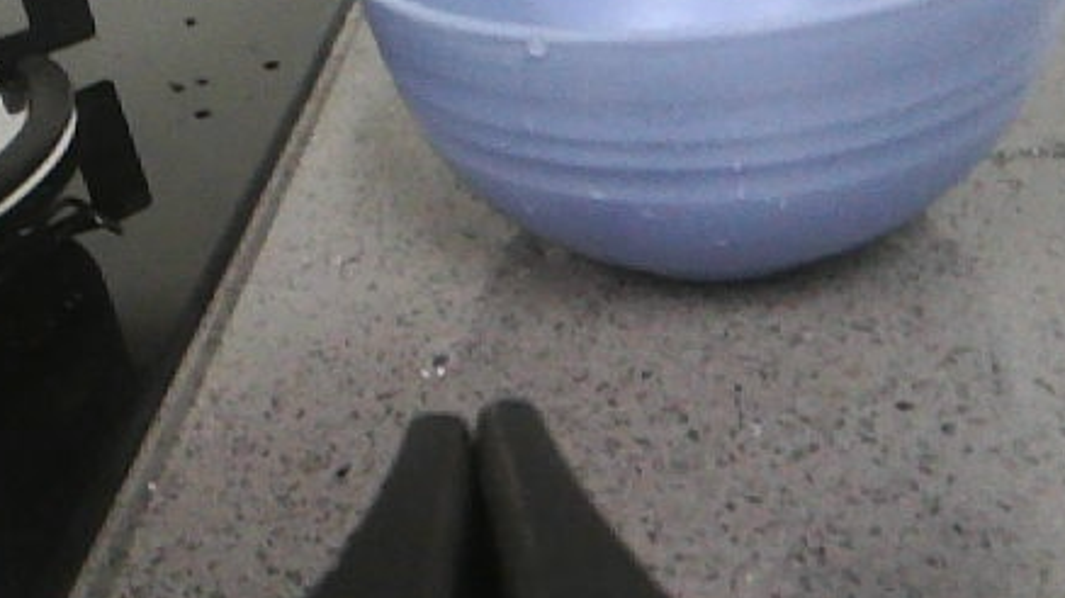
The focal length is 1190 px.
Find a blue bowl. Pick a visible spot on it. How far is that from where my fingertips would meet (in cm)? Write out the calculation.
Where the fingertips would meet: pixel (488, 494), depth ≈ 11.7 cm
Blue bowl: pixel (711, 44), depth ≈ 18.6 cm
Ahead = object depth - fingertip depth = 18.6 - 11.7 = 6.9 cm
Right of the fingertips ≈ 3.5 cm
Down from the fingertips ≈ -5.2 cm
Distance = √(ahead² + right² + down²) = √(6.9² + 3.5² + (-5.2)²) = 9.3 cm
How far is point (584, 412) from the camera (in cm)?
22.6
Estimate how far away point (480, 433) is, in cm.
10.6
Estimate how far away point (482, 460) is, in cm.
10.0
